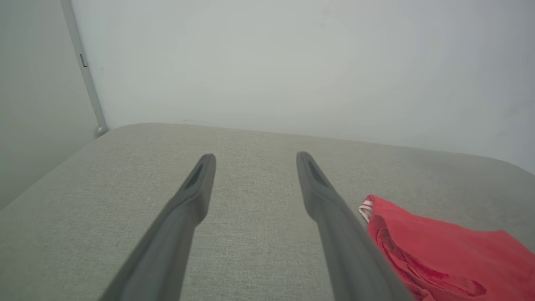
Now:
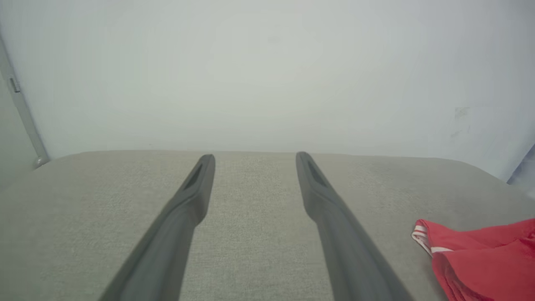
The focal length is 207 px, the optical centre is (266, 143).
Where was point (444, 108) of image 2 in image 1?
[493, 104]
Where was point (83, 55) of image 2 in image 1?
[143, 36]
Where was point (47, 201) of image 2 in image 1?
[121, 160]
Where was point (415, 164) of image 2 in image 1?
[457, 157]
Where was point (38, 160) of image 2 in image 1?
[99, 129]
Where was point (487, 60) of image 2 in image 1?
out of view
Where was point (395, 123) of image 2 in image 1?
[438, 116]
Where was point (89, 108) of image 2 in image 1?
[145, 84]
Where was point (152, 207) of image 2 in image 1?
hidden
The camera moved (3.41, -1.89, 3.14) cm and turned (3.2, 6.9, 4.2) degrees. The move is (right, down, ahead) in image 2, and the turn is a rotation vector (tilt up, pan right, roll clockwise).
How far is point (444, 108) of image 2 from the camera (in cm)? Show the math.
Same point in image 1: (493, 104)
Lens distortion: too large to triangulate
Depth by eye ≈ 69.5 cm
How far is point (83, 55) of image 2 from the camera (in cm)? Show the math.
Same point in image 1: (143, 36)
Lens distortion: too large to triangulate
Depth by eye ≈ 50.4 cm
